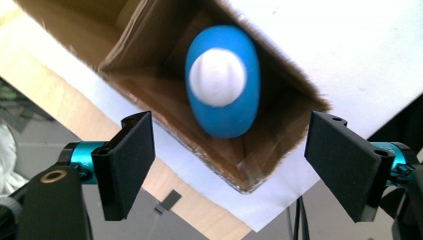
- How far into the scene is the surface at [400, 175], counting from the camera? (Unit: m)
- 0.07 meters.
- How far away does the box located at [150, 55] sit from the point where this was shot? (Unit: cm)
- 23 centimeters.
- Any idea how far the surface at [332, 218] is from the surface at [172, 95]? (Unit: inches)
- 48 inches.
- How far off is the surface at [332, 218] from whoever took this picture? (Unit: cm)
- 111 centimeters.
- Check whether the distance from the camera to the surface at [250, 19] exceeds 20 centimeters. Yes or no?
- Yes.
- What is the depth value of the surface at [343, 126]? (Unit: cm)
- 9 centimeters.
